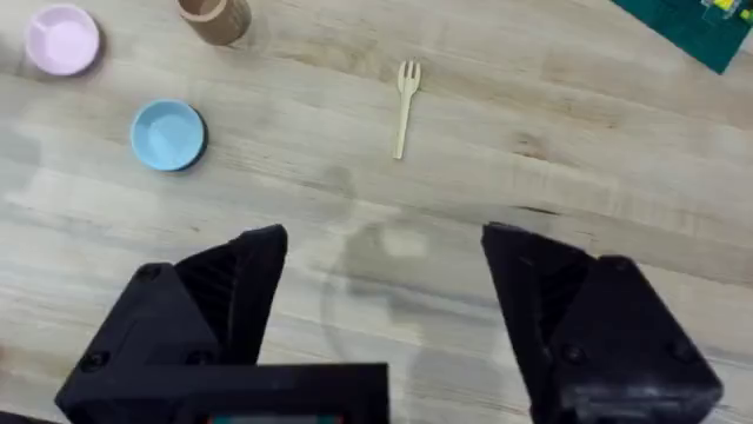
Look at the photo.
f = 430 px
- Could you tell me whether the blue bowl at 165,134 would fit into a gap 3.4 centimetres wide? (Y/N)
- N
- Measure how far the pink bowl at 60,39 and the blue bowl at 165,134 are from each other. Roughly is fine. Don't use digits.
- sixteen centimetres
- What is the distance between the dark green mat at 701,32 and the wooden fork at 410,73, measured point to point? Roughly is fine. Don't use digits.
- thirty-five centimetres
